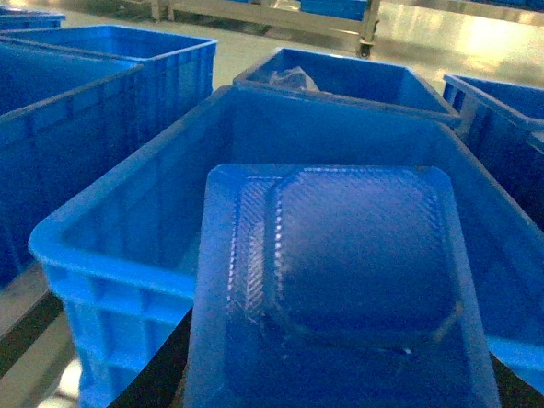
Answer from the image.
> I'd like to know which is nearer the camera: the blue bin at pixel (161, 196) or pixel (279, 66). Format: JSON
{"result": "blue bin at pixel (161, 196)"}
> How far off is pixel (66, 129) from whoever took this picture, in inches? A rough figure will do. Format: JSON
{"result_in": 17}
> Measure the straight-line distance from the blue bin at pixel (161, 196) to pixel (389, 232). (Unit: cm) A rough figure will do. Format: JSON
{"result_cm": 29}
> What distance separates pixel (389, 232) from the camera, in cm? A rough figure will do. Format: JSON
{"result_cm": 7}
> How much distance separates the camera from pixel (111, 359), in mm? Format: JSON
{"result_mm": 212}
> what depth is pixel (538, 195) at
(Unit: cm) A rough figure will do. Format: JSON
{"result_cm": 49}
